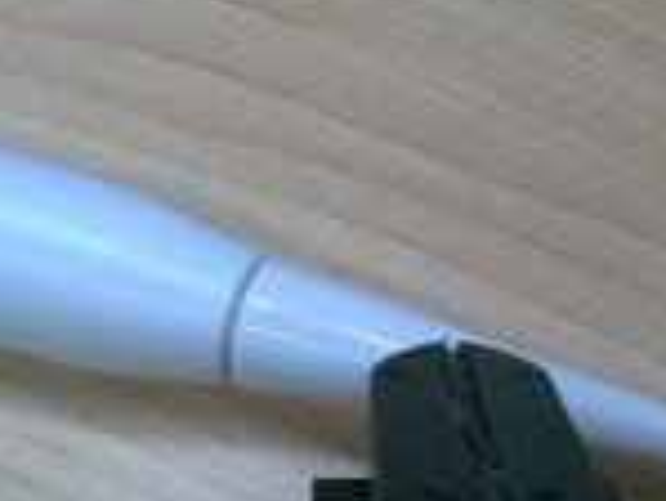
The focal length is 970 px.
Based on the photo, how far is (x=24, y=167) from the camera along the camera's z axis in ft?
0.408

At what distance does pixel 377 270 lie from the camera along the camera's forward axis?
133 millimetres

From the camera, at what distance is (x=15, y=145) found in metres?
0.147

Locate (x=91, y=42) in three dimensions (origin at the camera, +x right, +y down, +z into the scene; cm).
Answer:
(-3.7, -3.2, 15.6)

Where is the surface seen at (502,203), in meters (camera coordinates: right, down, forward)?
(0.024, -0.006, 0.137)

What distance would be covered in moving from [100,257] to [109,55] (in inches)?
1.94

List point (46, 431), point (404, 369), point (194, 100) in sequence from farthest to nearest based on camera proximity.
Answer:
point (194, 100) → point (46, 431) → point (404, 369)

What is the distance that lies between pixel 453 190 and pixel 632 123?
0.029 m

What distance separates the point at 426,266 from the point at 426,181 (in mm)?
14

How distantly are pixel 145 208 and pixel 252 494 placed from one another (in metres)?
0.038

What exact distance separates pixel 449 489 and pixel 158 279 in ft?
0.166

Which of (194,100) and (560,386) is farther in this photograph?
(194,100)

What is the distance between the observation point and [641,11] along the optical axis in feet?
0.503

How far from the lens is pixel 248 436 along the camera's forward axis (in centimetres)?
12.3

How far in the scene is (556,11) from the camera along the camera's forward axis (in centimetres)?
15.4

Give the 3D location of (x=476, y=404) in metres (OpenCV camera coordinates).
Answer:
(0.014, 0.015, 0.091)

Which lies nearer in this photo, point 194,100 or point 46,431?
point 46,431

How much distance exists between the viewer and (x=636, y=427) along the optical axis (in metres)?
0.092

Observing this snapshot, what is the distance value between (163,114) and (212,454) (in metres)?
0.054

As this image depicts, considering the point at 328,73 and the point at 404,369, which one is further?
the point at 328,73

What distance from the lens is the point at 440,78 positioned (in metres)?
0.149

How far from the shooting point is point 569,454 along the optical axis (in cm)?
8.1

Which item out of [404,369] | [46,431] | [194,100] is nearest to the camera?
[404,369]
